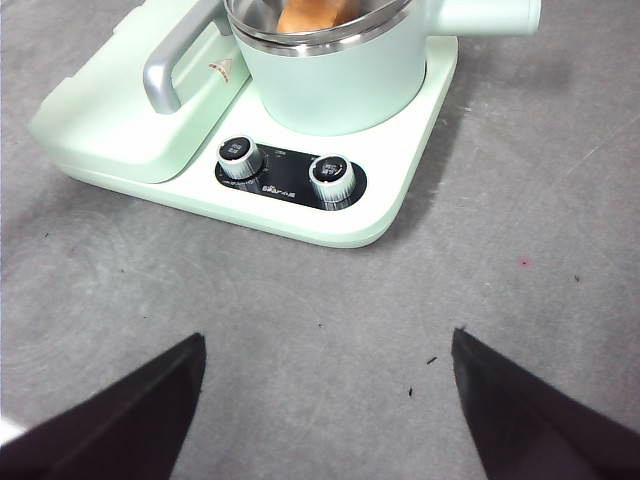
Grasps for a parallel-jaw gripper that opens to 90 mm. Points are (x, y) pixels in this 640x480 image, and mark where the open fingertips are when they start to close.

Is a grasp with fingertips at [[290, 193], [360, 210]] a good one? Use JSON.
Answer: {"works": false, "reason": "slips"}

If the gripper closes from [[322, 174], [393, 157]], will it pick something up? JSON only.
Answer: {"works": false, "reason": "finger_hits_object"}

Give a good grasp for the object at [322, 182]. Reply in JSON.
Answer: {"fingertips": [[300, 191], [367, 173]]}

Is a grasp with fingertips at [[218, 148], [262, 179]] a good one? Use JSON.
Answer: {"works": true}

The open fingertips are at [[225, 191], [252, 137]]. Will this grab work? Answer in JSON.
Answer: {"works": false, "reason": "blocked"}

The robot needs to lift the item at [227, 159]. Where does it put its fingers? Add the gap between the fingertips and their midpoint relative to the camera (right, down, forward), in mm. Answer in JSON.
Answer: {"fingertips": [[217, 141], [267, 184]], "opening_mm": 75, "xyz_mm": [-73, -64, 380]}

